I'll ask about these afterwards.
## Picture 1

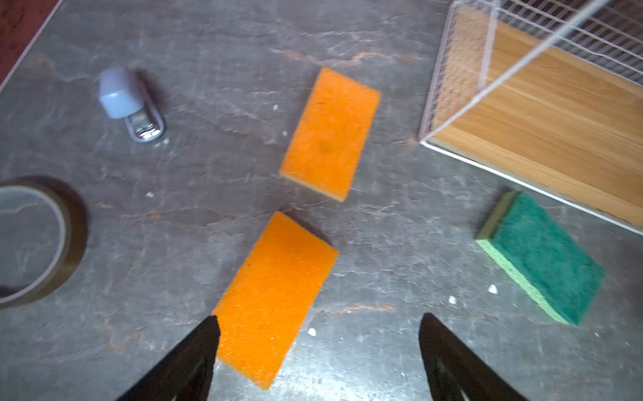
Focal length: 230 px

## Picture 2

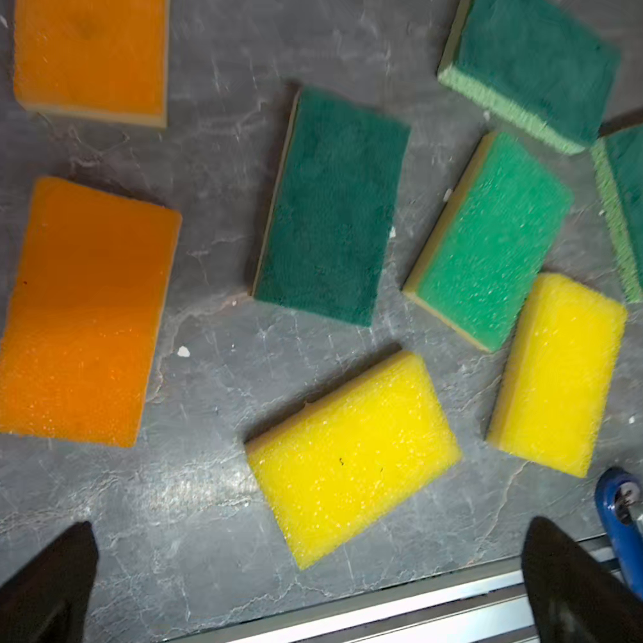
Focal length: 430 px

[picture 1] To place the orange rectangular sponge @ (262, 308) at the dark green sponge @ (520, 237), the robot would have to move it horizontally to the right in the image.
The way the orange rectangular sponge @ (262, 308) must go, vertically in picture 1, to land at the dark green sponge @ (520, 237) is up.
